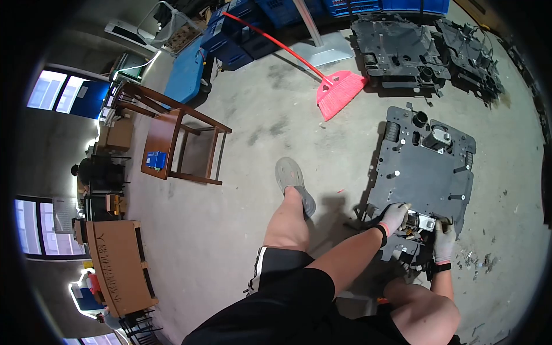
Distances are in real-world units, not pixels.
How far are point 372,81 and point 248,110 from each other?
28.50 inches

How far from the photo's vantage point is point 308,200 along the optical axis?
770 millimetres

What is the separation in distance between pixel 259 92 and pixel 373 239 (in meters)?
0.989

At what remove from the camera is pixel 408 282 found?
1.563ft

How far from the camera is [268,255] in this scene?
338 mm

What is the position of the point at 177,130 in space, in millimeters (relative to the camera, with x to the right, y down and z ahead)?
(-467, -204, 730)

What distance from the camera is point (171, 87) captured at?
3.849ft

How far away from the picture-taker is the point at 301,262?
0.340 m

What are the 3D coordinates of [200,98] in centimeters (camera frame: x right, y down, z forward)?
(-59.5, -58.4, 122.6)

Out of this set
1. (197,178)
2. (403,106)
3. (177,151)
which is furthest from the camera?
(177,151)

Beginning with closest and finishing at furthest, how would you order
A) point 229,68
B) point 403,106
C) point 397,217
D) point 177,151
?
point 397,217, point 403,106, point 229,68, point 177,151

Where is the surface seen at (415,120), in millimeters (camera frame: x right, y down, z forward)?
(512, -205, 487)

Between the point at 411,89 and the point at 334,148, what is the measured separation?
51.1 cm

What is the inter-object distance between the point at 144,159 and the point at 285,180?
2.868ft

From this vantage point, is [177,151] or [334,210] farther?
[177,151]

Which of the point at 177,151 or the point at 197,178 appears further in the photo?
the point at 177,151

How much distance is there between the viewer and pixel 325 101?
2.537 feet

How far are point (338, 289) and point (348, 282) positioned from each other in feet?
0.140

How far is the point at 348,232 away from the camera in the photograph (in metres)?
0.710

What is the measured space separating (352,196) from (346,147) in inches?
8.72

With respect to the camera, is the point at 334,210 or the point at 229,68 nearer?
the point at 334,210

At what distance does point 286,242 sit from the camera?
0.370 meters

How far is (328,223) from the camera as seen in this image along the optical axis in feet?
2.452
